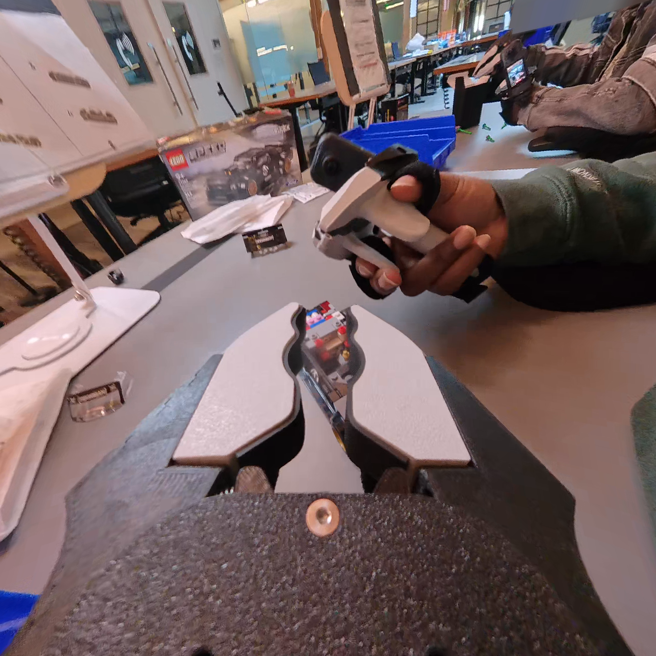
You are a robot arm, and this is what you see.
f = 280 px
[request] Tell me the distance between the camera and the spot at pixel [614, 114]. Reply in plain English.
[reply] Its depth is about 540 millimeters.
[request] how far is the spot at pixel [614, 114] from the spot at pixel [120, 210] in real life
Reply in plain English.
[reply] Approximately 2433 millimeters.
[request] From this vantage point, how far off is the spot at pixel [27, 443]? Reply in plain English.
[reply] It's 225 millimeters away.
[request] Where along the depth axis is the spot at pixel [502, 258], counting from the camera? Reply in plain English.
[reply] The spot at pixel [502, 258] sits about 230 millimeters away.
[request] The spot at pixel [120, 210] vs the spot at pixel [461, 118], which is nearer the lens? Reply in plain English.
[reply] That would be the spot at pixel [461, 118].
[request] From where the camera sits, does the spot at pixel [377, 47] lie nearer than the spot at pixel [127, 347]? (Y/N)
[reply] N.
